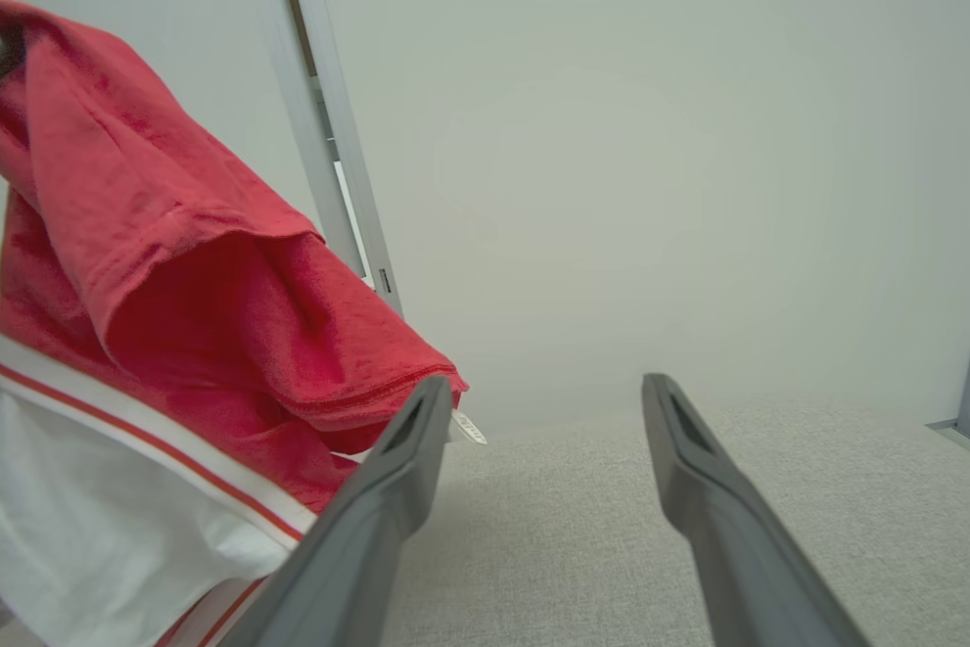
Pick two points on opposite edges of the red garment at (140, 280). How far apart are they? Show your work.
Real size ~ 12.2 cm
Edge pixels: (32, 393), (248, 169)
Size in the image = sqrt((248 - 32)**2 + (393 - 169)**2) = 311 px
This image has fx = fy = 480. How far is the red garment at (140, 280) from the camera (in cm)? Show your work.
Depth = focal length * real size / size in the image = 480 * 12.2 / 311 = 18.8 cm
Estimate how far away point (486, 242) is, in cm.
69.5
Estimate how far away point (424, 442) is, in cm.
9.2
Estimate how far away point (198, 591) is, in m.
0.222
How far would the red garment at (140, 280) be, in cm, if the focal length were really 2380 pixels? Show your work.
Depth = focal length * real size / size in the image = 2380 * 12.2 / 311 = 93.4 cm
